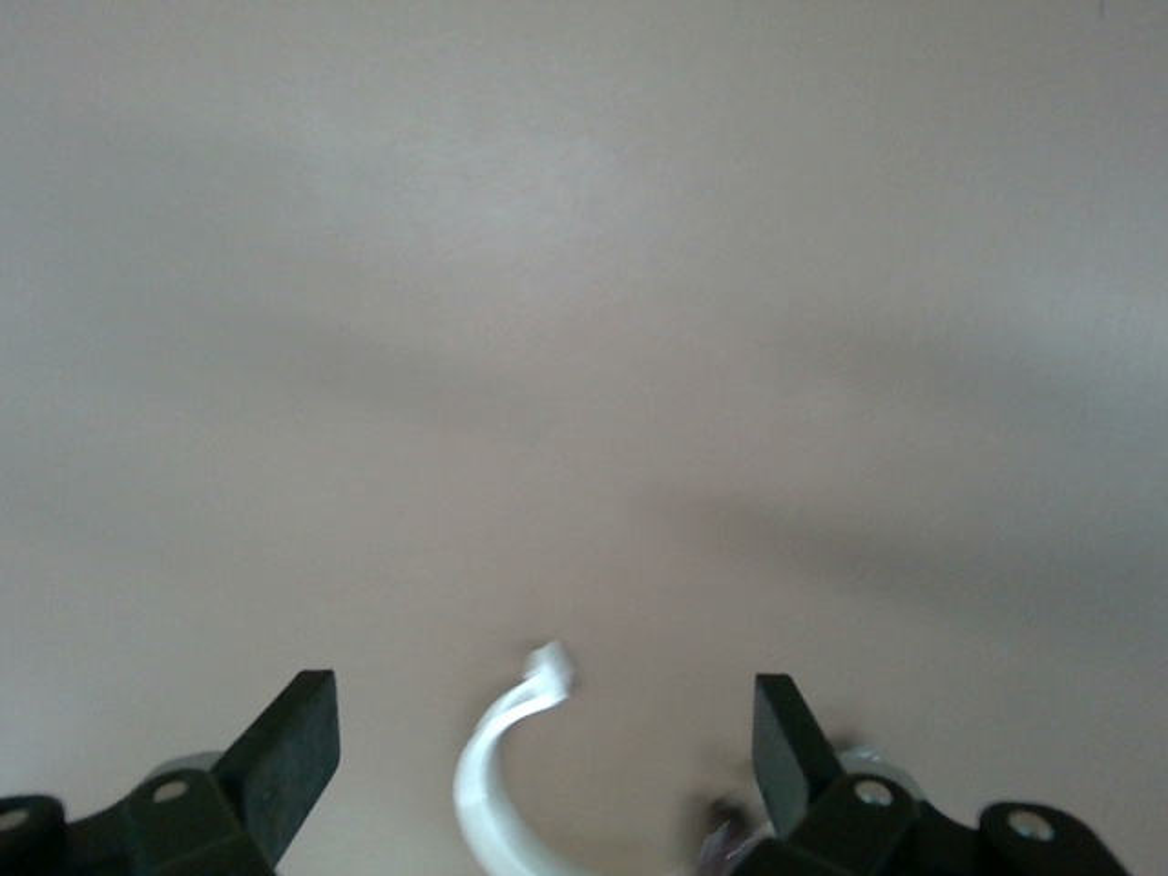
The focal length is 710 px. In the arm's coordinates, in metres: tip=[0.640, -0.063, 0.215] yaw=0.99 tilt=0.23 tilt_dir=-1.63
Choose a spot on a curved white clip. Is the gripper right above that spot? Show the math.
Curved white clip: pixel (500, 840)
Where the gripper would land: (653, 479)
Gap right in the image ≈ -0.095 m
Gap up in the image ≈ -0.238 m
Image right, in the arm's axes = (cos(yaw), sin(yaw)) = (cos(0.99), sin(0.99)) = (0.549, 0.836)
Image up, in the arm's axes = (-sin(yaw), cos(yaw)) = (-0.836, 0.549)
Move = gap right × image right + gap up × image up = -0.095 × (0.549, 0.836) + (-0.238) × (-0.836, 0.549) = (0.147, -0.210) m
Goal = tip + move = (0.640, -0.063) + (0.147, -0.210) = (0.787, -0.273) m
Length of the move = √(0.147² + (-0.210)²) = 0.256 m
Lined up (within 0.02 m)? 0.256 ≥ 0.02, so no
